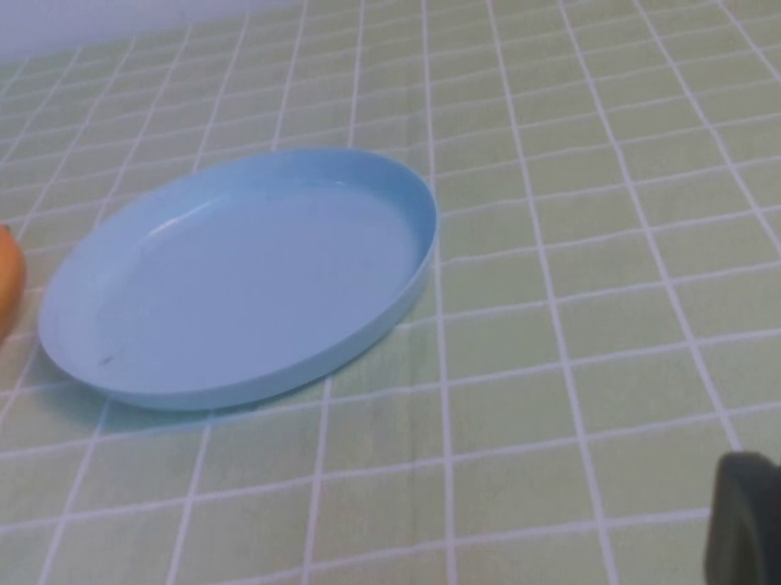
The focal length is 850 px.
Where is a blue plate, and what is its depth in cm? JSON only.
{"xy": [235, 277], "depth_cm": 40.4}
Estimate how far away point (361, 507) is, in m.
0.29
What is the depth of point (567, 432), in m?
0.31
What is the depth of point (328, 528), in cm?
28.7
